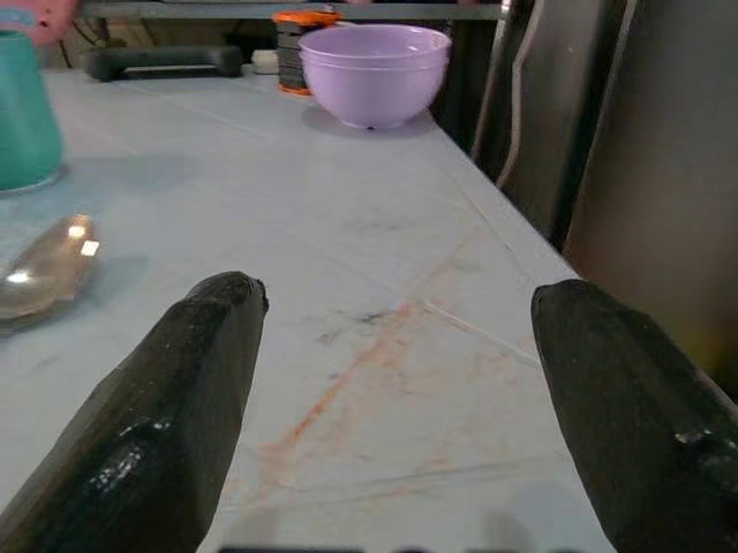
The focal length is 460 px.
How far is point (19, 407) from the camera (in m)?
0.171
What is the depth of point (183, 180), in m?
0.347
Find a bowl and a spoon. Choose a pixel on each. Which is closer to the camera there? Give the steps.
Bowl: at (367, 97), depth: about 43.0 cm
Spoon: at (44, 279), depth: about 21.1 cm
Depths: 21.1 < 43.0
Closer to the camera: spoon
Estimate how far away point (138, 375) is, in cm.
6.2
